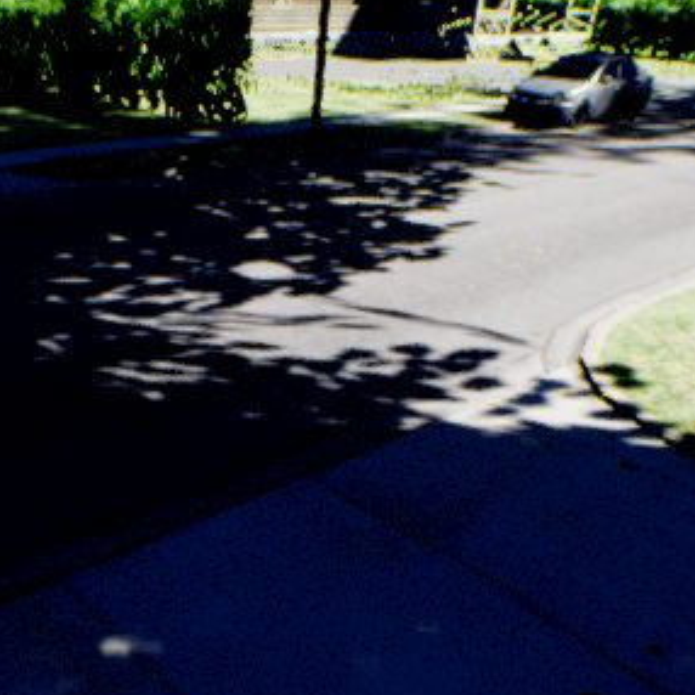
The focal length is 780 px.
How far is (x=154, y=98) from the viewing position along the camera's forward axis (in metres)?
20.8

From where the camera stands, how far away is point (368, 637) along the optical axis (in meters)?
4.27

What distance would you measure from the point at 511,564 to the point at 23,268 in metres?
7.43

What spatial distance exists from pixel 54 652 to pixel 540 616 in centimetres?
286

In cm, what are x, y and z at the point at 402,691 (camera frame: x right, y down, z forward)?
(29, 183, 395)

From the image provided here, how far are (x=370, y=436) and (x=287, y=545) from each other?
5.75ft

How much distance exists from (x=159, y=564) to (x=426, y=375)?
151 inches

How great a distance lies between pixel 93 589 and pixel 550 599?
281 centimetres

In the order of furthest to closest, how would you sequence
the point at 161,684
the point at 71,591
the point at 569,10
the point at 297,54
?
the point at 569,10
the point at 297,54
the point at 71,591
the point at 161,684

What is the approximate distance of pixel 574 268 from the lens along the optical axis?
11.6 meters

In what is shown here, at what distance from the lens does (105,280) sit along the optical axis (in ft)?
31.6

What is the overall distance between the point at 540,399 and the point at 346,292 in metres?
3.15

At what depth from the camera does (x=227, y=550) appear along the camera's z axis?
489 centimetres

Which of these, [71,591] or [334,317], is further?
[334,317]

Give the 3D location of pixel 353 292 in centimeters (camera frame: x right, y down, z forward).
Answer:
(1, -58, 989)

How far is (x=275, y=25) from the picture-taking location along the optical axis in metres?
38.0

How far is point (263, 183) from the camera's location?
50.1 feet

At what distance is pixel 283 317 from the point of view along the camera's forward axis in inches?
352

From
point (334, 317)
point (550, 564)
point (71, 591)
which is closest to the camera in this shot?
point (71, 591)

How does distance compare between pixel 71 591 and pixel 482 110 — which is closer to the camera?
pixel 71 591

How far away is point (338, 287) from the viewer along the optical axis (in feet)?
32.9

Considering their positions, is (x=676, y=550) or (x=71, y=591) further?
(x=676, y=550)

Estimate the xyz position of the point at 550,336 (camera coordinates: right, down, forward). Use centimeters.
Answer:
(213, -2, 907)
